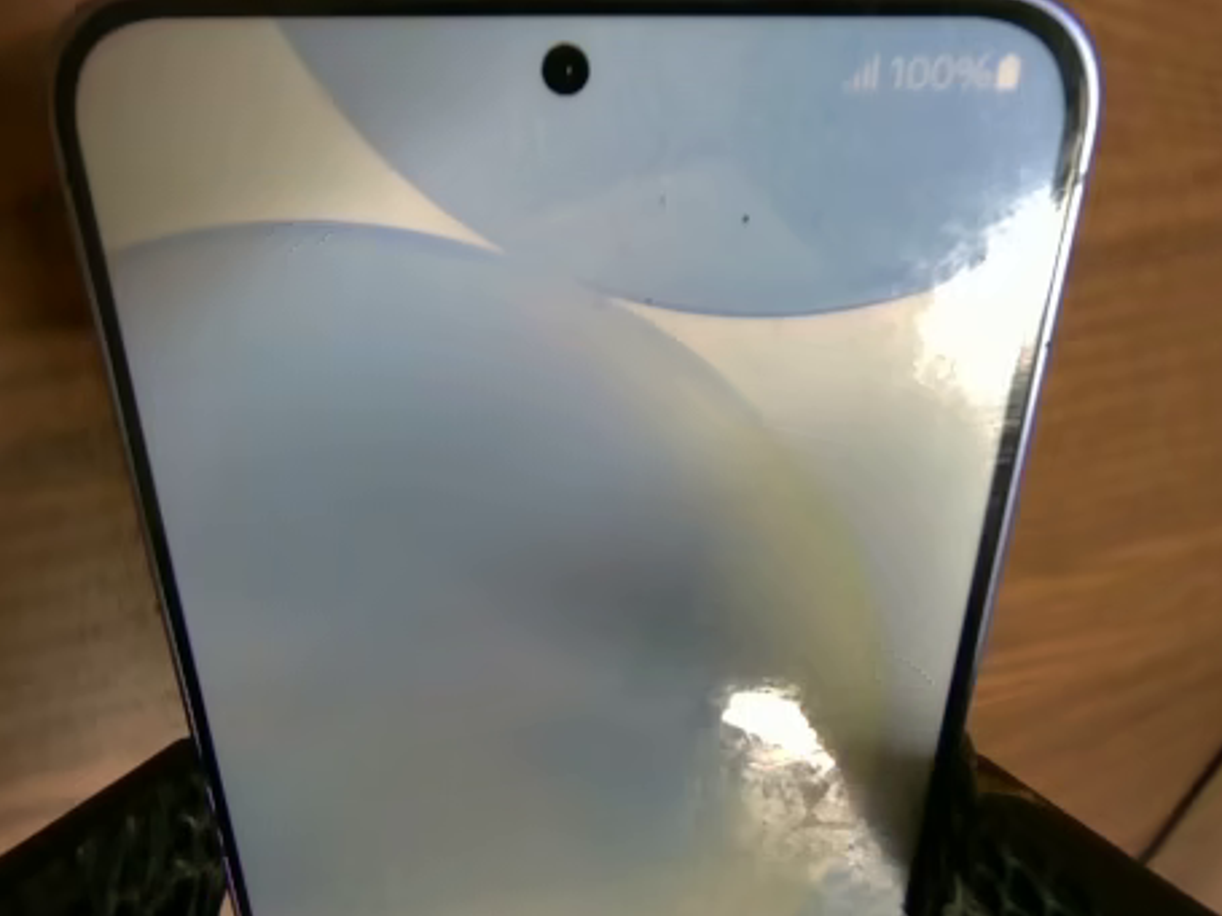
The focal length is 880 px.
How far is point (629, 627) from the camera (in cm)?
7.8
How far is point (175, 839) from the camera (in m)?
0.08
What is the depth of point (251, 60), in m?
0.06
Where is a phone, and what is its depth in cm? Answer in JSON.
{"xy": [576, 278], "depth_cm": 6.6}
